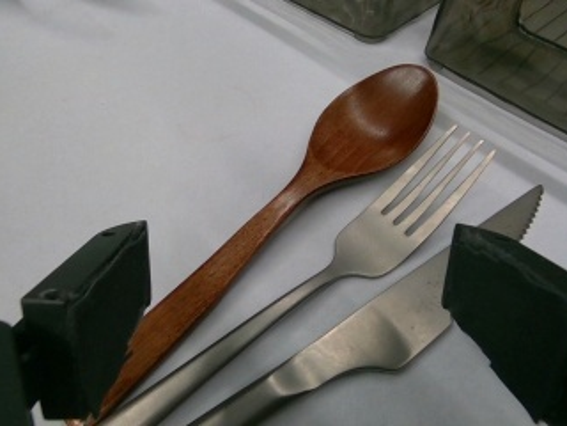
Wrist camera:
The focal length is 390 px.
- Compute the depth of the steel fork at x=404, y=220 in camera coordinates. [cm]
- Looks like 14.4 centimeters.
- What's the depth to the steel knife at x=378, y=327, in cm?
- The depth is 12.3 centimeters.
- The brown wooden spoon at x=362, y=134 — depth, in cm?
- About 15.6 centimeters from the camera.
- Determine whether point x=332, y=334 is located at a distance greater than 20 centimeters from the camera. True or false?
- false
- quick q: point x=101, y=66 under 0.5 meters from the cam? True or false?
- true
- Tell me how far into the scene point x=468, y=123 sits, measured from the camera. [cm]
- Point x=468, y=123 sits about 17.6 centimeters away.
